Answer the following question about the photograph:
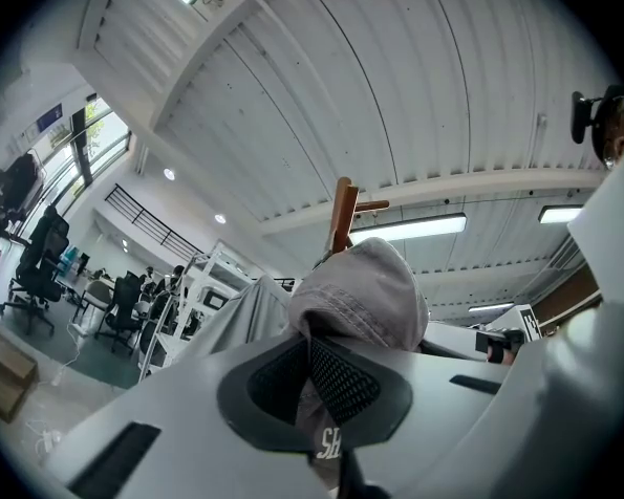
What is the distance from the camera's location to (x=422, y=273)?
267.9 cm

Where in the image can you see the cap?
[361, 293]

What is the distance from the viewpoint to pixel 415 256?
7.643 feet

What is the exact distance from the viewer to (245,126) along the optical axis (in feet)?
3.996

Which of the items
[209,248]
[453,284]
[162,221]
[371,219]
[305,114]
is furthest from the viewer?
[209,248]

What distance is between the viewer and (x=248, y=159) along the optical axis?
1530 mm

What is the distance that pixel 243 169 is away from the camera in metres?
1.644

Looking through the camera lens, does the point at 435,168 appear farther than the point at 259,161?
No

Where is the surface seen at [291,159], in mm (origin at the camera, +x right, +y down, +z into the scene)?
(-206, -904, 1469)

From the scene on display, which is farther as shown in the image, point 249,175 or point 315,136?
point 249,175

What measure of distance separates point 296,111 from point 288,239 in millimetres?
1899

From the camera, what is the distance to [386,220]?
188.2cm

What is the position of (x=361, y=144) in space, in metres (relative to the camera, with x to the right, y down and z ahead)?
(0.432, -0.916, 1.211)

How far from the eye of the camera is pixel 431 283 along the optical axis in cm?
262.5

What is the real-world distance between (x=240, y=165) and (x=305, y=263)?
2221mm

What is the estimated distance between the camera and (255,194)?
6.388ft

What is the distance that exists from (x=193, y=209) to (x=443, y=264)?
7.800 m

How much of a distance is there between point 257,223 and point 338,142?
5.519ft
